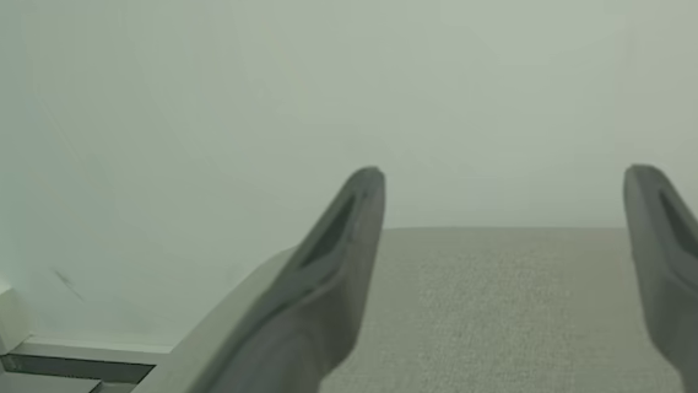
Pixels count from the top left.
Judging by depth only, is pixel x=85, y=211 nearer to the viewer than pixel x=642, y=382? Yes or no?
No
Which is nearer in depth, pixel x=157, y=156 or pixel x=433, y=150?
pixel x=433, y=150
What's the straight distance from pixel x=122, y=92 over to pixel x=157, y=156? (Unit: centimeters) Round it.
9
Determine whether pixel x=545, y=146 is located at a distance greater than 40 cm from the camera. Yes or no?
Yes
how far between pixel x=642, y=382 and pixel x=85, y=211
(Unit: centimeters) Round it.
79
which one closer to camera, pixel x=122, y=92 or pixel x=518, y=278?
pixel x=518, y=278
